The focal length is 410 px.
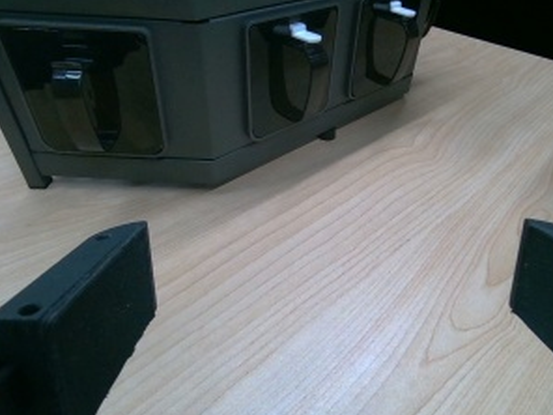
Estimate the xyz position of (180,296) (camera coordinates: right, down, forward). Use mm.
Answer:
(-62, 58, 264)

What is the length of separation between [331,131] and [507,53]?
0.418 m

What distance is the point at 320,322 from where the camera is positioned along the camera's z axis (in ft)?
0.816

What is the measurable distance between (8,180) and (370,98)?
1.179ft

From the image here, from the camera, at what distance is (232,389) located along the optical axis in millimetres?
216

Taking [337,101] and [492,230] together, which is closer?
[492,230]

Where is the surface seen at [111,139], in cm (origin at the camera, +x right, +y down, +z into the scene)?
(-12.3, -5.1, 30.8)

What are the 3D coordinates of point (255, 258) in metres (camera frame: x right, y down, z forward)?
(-0.015, 0.037, 0.290)

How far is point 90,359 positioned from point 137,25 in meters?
0.247

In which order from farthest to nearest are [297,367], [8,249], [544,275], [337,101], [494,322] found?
1. [337,101]
2. [8,249]
3. [494,322]
4. [297,367]
5. [544,275]

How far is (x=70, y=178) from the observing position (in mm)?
363

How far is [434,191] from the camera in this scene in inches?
13.86

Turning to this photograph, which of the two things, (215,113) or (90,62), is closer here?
(90,62)

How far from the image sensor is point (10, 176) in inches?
14.32

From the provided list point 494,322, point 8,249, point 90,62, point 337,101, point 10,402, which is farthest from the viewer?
point 337,101

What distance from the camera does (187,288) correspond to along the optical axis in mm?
269

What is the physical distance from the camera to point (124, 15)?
260 millimetres

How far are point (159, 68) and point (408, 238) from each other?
8.55 inches

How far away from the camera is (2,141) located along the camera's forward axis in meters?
0.408

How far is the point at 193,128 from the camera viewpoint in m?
0.308

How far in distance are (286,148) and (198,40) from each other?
14.8cm

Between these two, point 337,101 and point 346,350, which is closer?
point 346,350

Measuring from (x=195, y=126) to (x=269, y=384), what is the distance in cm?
18.9
